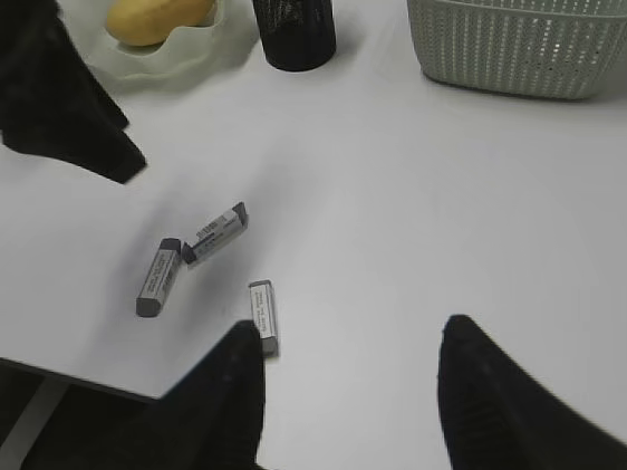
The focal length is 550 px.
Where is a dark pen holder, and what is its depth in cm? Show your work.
Pixel: (292, 34)
Edge pixels: (260, 36), (335, 36)
Span in the image = 335 − 260 = 75 px
Physical span ≈ 7.4 cm
Distance = focal length × physical span ÷ span in the image = 550 × 7.4 ÷ 75 = 54.3 cm
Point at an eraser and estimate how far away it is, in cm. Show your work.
Pixel: (262, 316)
Edge pixels: (260, 282), (268, 358)
Span in the image = √((268 − 260)² + (358 − 282)²) = 76 px
Physical span ≈ 5.6 cm
Distance = focal length × physical span ÷ span in the image = 550 × 5.6 ÷ 76 = 40.5 cm
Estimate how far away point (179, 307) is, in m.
0.40
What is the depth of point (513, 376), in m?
0.09
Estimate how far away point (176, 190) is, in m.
0.47
